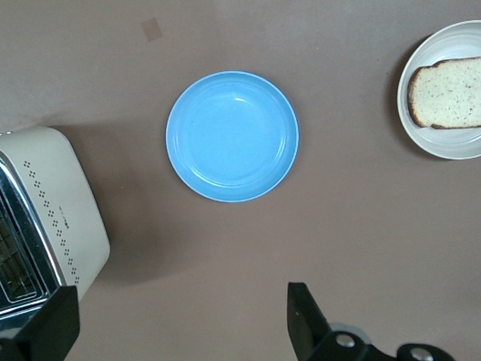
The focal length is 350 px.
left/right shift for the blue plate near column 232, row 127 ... 4.8 cm right
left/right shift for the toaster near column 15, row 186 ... 20.4 cm left
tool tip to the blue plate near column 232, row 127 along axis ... 38.6 cm
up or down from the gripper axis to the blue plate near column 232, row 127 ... up
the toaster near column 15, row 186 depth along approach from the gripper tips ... 22.7 cm
